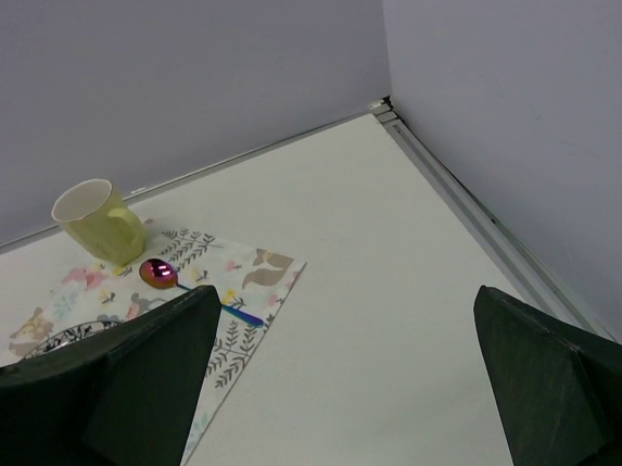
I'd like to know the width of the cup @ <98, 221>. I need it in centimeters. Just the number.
7.7
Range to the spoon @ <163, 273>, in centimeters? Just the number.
58.5
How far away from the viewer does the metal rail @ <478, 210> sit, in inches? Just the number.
23.0
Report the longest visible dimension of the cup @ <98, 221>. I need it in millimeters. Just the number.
126
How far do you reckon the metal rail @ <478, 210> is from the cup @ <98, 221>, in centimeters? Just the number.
50.5
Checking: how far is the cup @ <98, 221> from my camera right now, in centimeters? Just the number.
55.2
